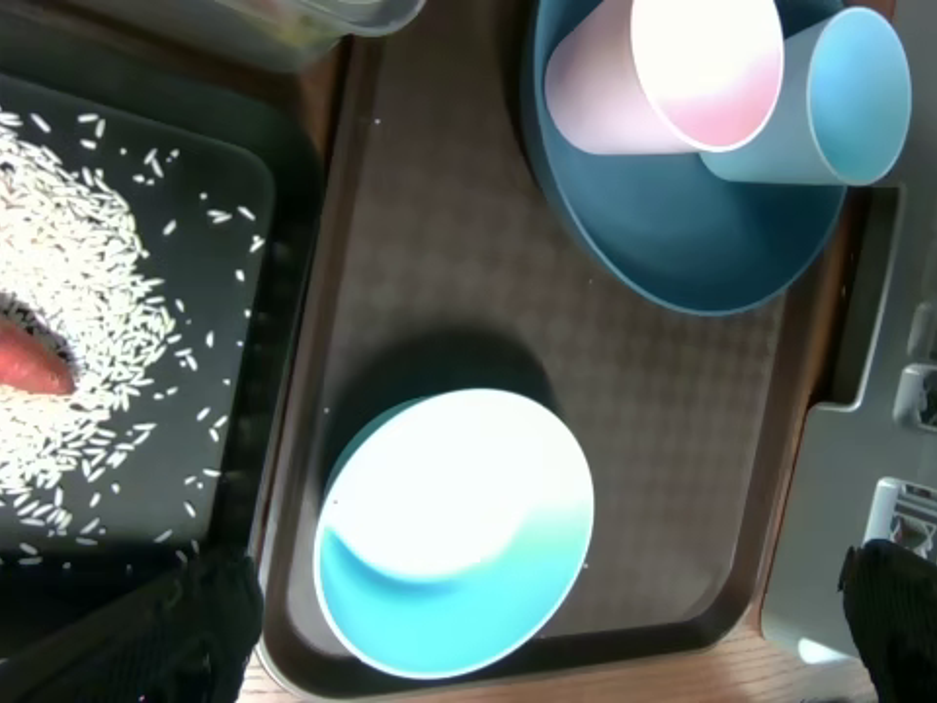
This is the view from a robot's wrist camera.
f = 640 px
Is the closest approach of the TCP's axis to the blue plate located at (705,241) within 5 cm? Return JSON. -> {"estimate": false}
